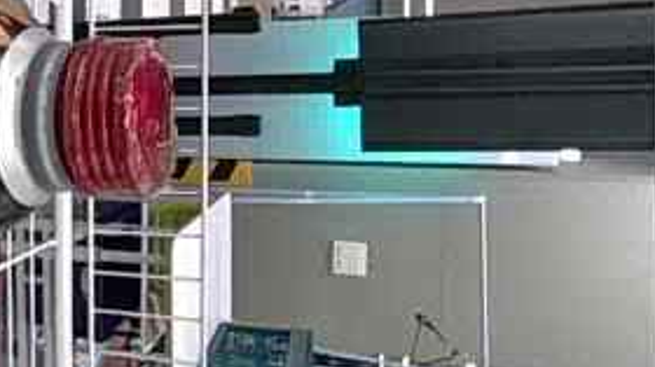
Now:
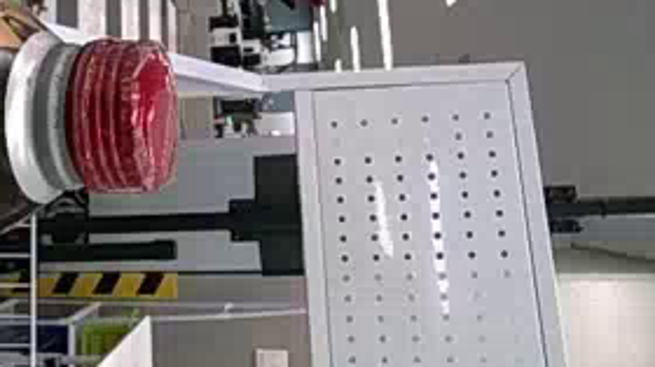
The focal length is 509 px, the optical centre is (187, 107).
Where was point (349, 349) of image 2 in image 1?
out of view
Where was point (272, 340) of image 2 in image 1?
[354, 229]
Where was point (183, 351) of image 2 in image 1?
[255, 240]
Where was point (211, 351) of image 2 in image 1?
[285, 241]
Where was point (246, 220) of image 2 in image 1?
[352, 83]
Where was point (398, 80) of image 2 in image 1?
out of view
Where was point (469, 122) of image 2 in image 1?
out of view
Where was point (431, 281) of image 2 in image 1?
out of view
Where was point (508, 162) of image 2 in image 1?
out of view
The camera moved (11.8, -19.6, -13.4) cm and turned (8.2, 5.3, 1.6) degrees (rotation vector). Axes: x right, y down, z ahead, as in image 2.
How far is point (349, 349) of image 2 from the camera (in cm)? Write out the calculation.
Match in image 1: out of view, so can't triangulate
Estimated depth ≈ 40.6 cm
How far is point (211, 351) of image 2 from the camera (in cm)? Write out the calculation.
Match in image 1: (285, 241)
Lens distortion: small
Corrected for the turn = (285, 241) rotated by (-8.2, -5.3, -1.6) degrees = (245, 318)
Disparity in x = 245 - 211 = 34 px
Pixels from centre = 245 - 187 = 58 px
Depth = (focal length * move right - pixels from centre * move ahead) / disparity = (509 * 11.8 - 58 * (-13.4)) / 34 = (6006.2 - (-777.2)) / 34 = 6783.4 / 34 = 199.5 cm
